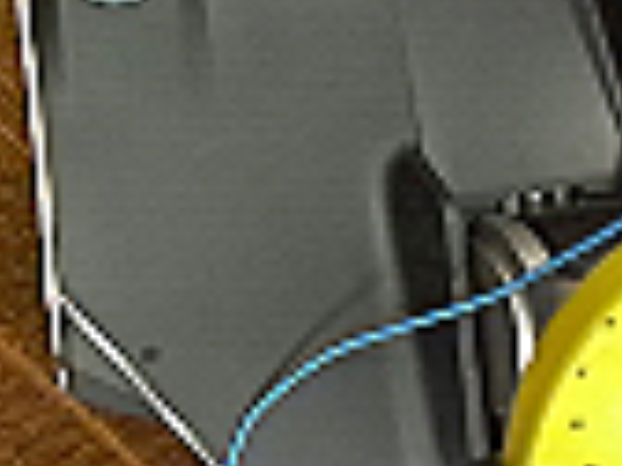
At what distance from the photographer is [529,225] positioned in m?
0.396

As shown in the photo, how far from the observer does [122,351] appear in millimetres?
383

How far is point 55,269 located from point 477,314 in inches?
9.18

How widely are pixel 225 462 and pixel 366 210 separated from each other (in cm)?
16.1

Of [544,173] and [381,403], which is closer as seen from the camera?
[381,403]

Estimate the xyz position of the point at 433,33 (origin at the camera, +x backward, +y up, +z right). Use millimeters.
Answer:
(-468, 143, 87)

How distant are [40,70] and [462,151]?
26.2 cm

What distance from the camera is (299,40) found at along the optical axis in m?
0.419

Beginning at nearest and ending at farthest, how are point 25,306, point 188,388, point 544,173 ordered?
point 188,388, point 544,173, point 25,306

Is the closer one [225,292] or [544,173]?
[225,292]

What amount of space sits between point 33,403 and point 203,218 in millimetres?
388

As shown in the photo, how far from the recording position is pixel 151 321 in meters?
0.386

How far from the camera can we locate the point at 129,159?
0.399 m

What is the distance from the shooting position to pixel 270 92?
1.357ft

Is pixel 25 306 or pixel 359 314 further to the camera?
pixel 25 306

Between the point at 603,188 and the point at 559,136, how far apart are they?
5.0cm

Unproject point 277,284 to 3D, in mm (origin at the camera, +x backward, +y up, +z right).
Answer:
(-396, -30, -18)

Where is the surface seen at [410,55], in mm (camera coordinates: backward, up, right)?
(-456, 124, 70)

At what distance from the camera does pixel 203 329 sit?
0.388 metres

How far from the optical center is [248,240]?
398mm

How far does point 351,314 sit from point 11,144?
0.430m

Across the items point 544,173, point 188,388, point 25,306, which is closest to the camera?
point 188,388

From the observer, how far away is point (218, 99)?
0.410 meters
